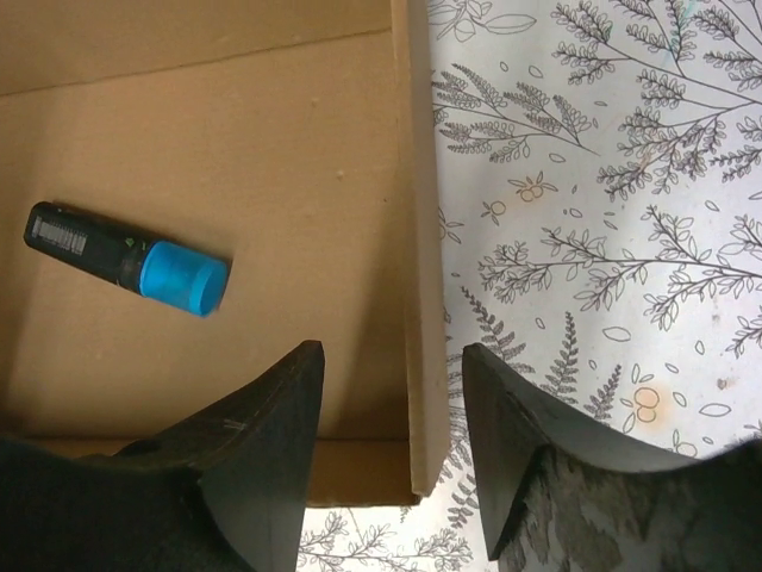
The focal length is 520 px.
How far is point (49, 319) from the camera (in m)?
0.26
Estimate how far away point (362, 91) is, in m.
0.22
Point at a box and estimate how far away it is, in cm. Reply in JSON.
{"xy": [219, 119], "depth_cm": 23.7}
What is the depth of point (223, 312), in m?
0.23
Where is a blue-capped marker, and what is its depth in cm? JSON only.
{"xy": [163, 271], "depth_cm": 22.2}
